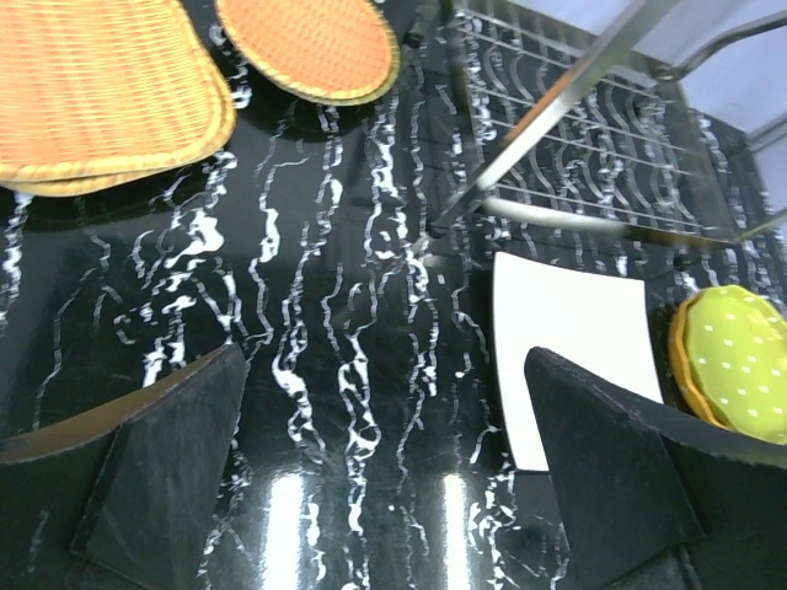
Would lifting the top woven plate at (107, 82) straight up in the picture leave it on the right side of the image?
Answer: No.
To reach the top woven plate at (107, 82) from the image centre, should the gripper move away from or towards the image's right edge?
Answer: Away from.
